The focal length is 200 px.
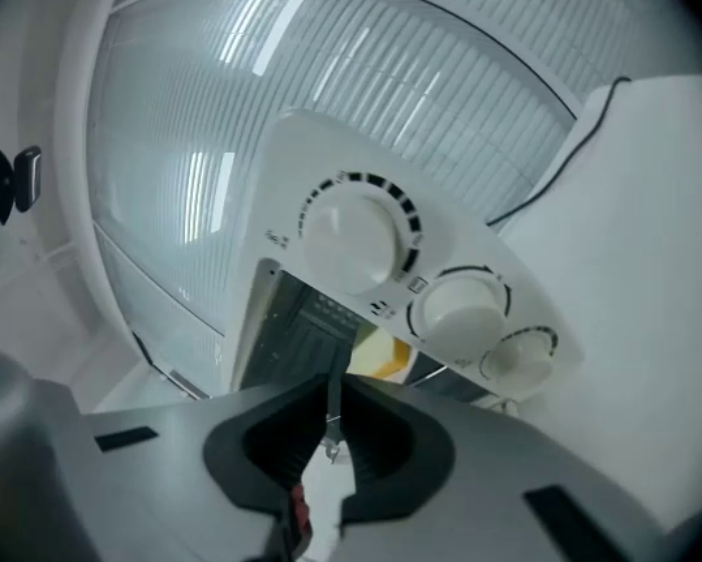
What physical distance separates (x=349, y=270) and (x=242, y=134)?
43.4cm

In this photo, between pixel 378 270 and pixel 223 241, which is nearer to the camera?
pixel 378 270

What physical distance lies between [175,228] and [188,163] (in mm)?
219

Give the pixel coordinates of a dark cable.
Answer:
(551,180)

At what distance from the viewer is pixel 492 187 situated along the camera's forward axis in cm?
30.3

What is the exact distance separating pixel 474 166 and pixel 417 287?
1.132 feet

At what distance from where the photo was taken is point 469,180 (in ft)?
1.01

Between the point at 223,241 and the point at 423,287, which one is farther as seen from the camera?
the point at 223,241

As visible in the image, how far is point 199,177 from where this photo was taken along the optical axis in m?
0.37

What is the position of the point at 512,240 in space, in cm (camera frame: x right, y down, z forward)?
(27.2, -6.5, 28.2)

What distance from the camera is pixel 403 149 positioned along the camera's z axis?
30.3 cm

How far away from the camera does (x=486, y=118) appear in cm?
24.5

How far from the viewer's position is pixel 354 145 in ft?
0.21

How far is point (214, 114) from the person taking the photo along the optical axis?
287mm

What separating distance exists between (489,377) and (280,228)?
16.0 centimetres

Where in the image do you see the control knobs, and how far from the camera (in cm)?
(358, 234), 6.8 cm

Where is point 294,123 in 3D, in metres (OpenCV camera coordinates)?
(-0.021, -0.061, 0.062)

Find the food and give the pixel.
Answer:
(384,355)

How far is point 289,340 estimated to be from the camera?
415 mm

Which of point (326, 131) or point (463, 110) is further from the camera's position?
point (463, 110)
